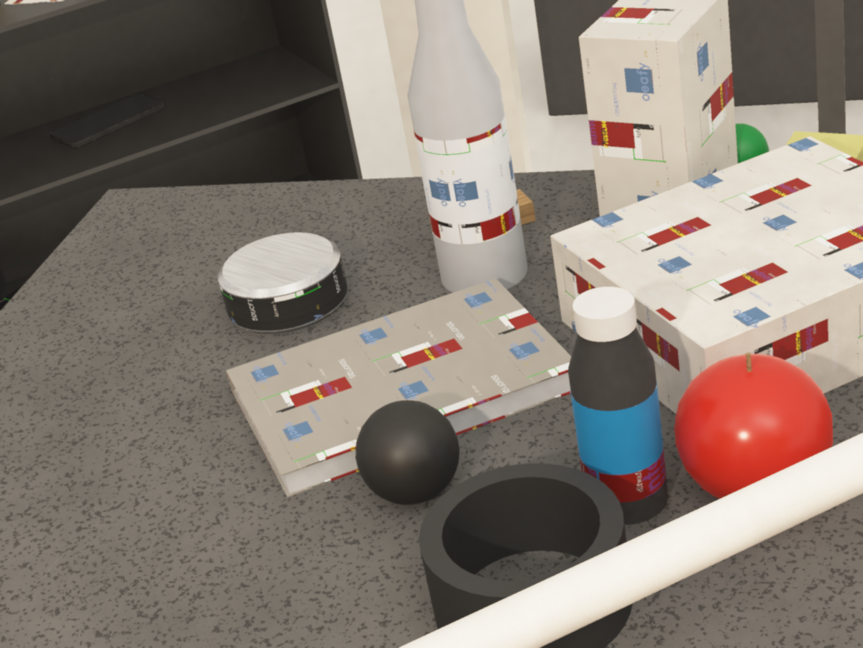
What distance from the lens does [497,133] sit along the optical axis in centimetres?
94.0

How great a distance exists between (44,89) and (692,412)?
148.5cm

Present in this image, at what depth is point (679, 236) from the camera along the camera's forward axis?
883 millimetres

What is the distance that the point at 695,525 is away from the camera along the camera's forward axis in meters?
0.483

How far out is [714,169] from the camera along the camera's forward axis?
992 mm

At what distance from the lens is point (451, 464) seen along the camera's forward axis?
78.8 centimetres

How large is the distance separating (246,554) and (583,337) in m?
0.223

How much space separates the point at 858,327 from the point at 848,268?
0.033 meters

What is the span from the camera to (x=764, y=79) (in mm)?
2664

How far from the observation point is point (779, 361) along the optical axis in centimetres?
74.6

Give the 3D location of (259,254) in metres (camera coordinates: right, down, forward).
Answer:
(-0.118, -0.048, 1.016)

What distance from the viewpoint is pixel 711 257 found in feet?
2.807

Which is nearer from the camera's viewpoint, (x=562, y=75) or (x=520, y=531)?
(x=520, y=531)

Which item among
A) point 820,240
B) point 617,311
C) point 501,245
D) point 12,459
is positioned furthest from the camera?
point 501,245

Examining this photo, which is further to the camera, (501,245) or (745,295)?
(501,245)

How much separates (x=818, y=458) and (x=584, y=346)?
0.758ft

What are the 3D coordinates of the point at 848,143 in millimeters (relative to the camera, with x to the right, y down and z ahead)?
(288, -124, 1016)
